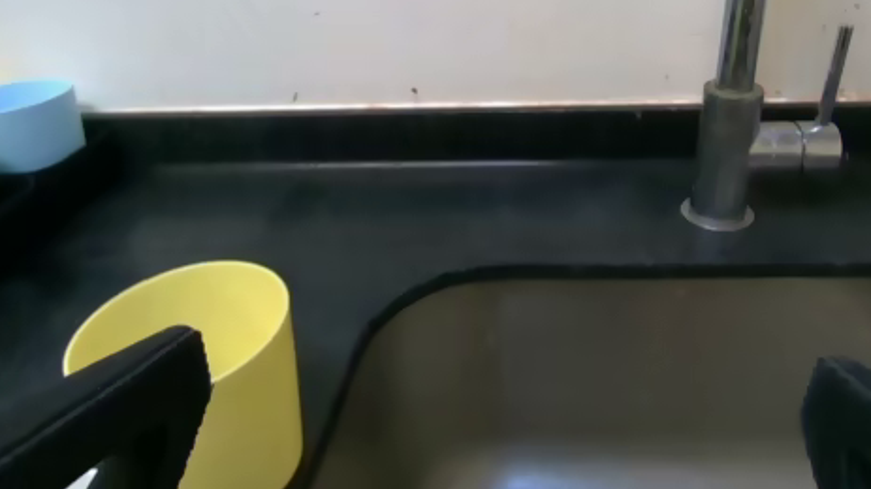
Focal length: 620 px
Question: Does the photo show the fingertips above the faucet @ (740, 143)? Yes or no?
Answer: no

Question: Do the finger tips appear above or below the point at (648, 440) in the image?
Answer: above

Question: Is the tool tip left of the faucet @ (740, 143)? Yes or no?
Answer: yes

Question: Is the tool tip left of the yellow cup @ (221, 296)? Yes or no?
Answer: no

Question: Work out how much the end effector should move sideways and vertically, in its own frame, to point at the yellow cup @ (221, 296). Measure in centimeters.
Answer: left 12.7 centimeters / down 10.3 centimeters

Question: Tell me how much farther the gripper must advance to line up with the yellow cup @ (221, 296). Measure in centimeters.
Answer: roughly 13.5 centimeters

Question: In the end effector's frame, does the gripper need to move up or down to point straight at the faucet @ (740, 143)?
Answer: down

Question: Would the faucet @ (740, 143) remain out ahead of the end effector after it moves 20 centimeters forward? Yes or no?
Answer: yes

